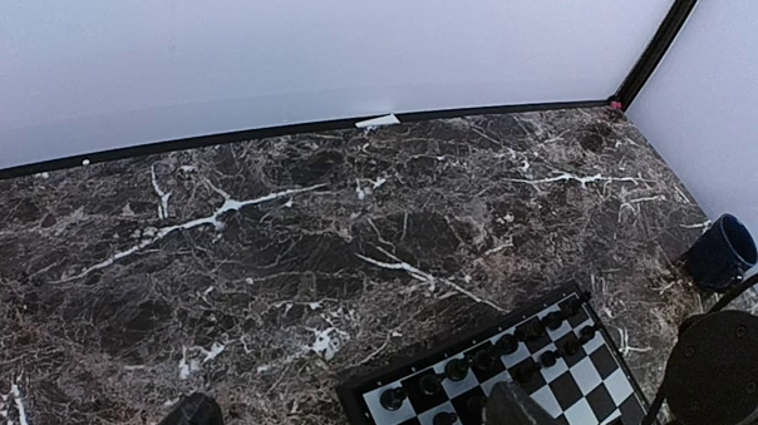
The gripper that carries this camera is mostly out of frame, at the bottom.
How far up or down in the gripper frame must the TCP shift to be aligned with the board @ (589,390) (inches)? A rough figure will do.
9 down
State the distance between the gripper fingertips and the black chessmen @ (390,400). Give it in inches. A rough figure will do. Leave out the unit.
9
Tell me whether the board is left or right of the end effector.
right
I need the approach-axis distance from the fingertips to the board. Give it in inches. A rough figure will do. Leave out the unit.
6
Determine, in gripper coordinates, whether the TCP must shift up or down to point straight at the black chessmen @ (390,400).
down
